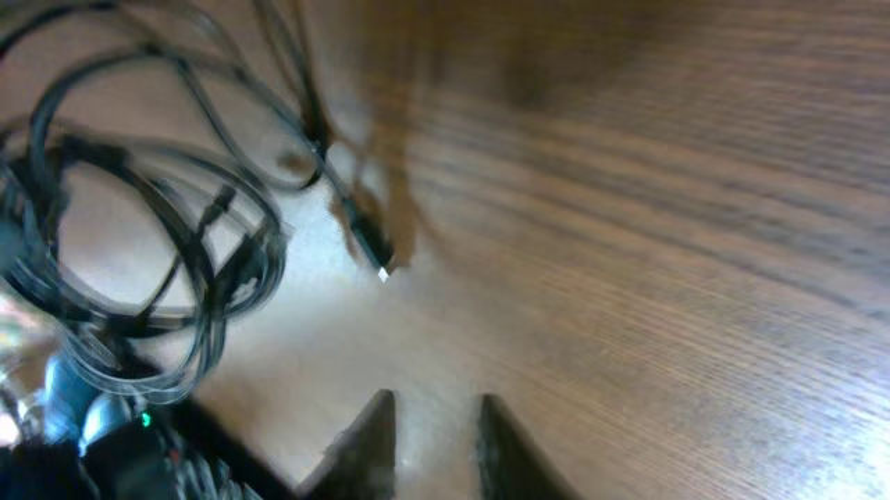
whats the distance gripper tips -> the small plug located at 376,245
[a] 190 millimeters
[b] 127 millimeters
Answer:
b
